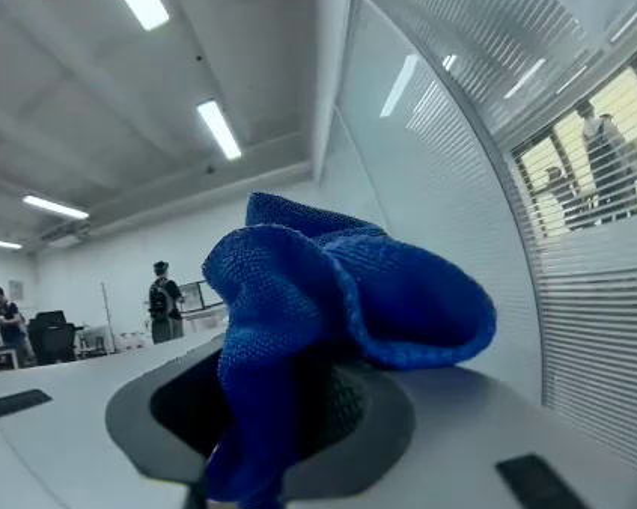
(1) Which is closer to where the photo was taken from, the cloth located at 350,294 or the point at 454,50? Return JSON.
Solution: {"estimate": "cloth located at 350,294"}
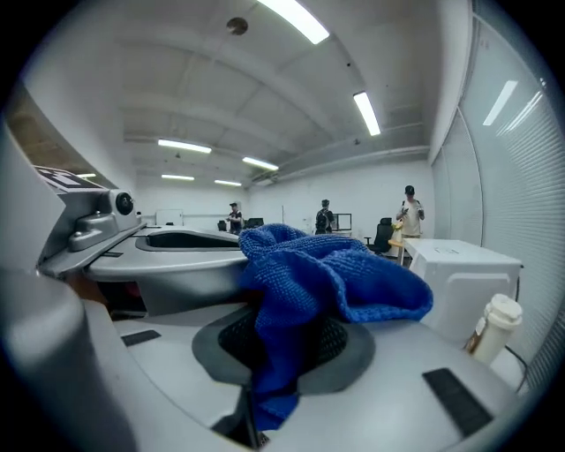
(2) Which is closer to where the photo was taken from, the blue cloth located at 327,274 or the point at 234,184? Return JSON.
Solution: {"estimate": "blue cloth located at 327,274"}
